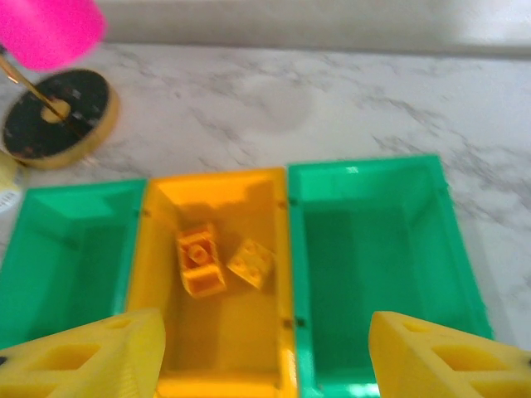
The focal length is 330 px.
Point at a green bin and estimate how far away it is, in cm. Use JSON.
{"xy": [377, 242], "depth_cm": 30.9}
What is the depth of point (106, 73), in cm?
47.2
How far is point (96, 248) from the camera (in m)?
0.35
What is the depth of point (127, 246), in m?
0.26
